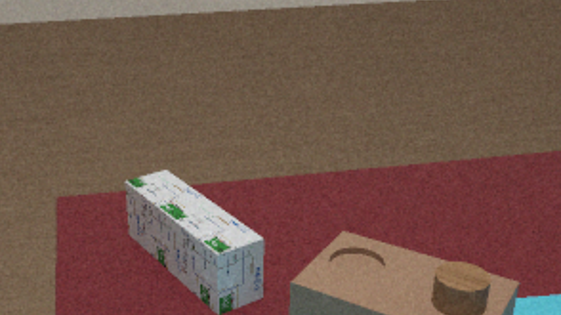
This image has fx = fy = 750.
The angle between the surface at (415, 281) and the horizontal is 0°.
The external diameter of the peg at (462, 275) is 36 mm.
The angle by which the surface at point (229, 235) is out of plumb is 90°.
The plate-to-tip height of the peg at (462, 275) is 22 mm.
